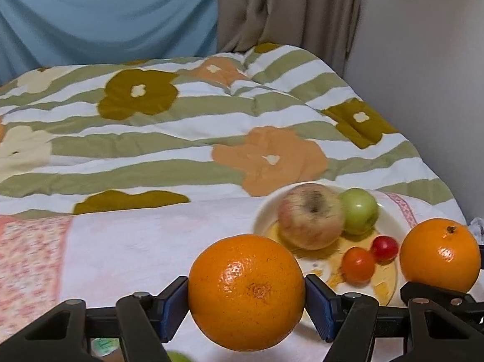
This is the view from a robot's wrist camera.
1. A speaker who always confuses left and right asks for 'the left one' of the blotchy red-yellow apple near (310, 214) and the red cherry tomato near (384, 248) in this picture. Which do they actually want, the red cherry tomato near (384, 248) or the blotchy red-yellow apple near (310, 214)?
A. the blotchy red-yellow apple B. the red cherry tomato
B. the red cherry tomato
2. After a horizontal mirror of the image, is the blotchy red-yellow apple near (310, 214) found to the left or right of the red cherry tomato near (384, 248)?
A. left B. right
B. right
